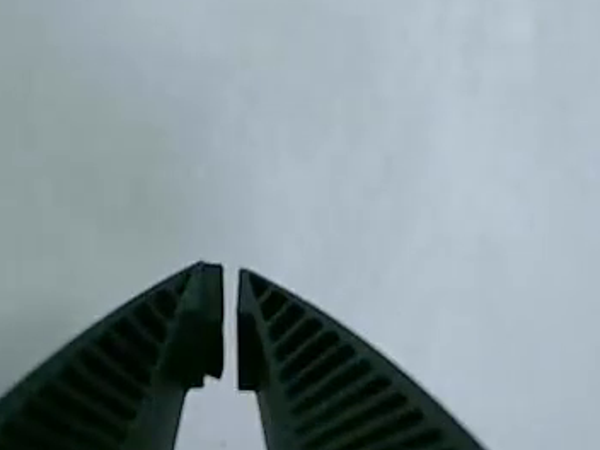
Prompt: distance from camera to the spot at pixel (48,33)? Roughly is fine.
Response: around 7 in

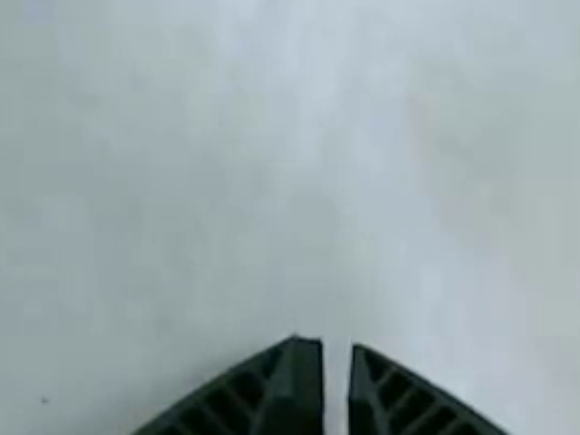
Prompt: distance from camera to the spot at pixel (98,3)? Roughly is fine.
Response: around 6 in

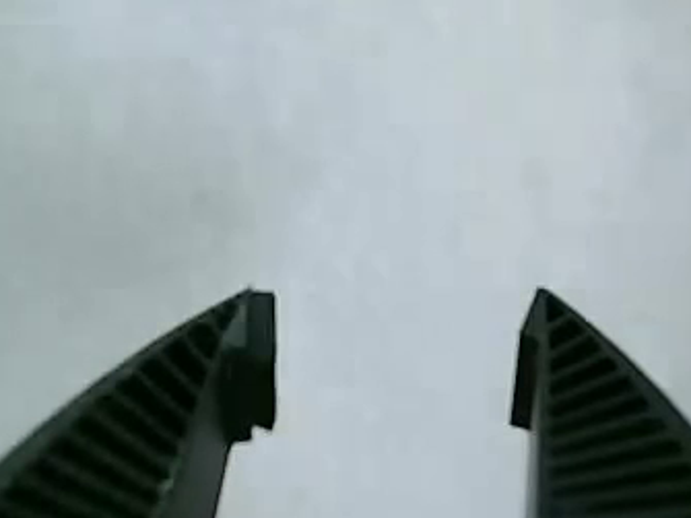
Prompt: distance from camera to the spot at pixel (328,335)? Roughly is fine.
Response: around 8 in

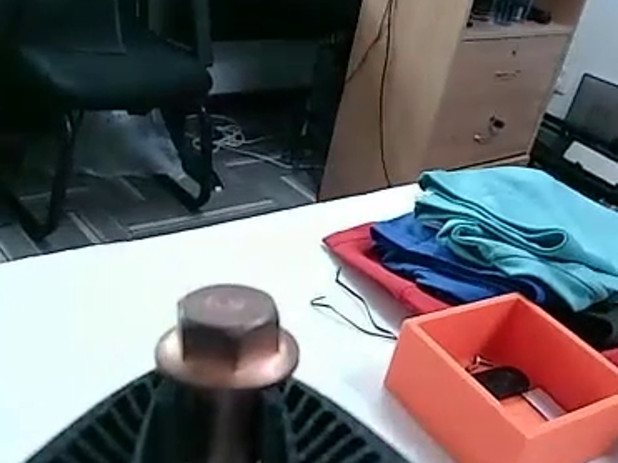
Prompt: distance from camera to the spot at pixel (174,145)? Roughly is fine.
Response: around 96 in

